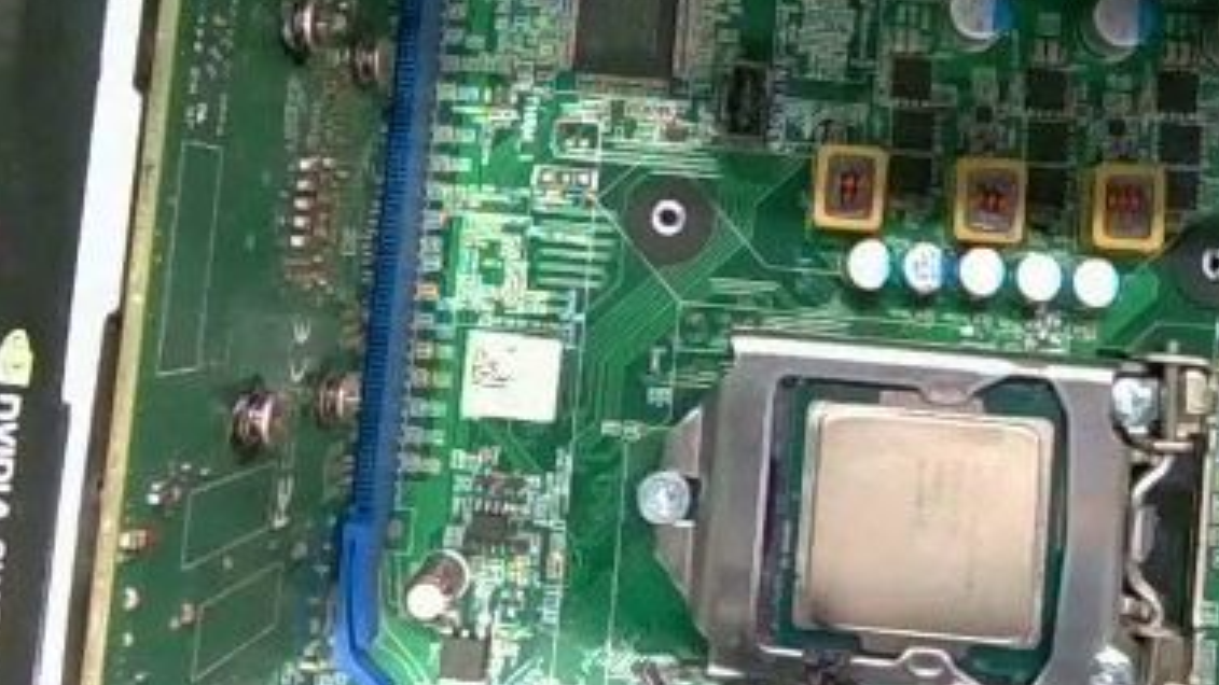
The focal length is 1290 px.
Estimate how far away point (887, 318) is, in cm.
17.5
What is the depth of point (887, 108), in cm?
17.7
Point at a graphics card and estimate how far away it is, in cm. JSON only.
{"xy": [30, 447], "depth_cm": 10.7}
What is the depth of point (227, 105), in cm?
11.9
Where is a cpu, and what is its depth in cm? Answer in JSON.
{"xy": [919, 518], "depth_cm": 16.7}
